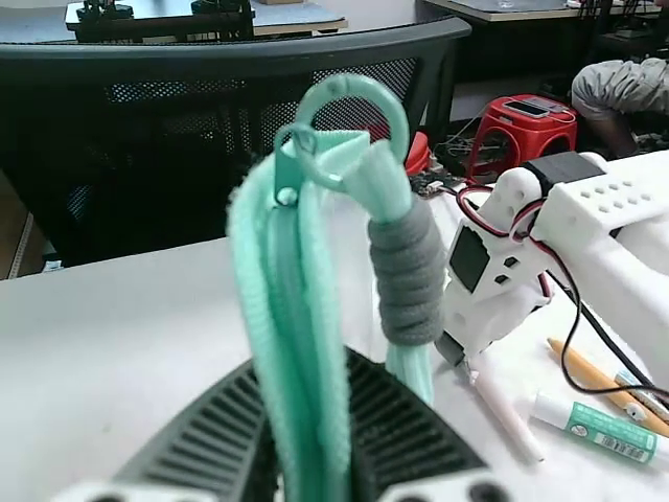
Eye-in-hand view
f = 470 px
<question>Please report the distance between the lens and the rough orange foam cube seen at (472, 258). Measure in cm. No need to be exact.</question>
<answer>not in the image</answer>
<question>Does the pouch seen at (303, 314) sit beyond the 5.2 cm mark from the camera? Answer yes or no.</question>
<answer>yes</answer>
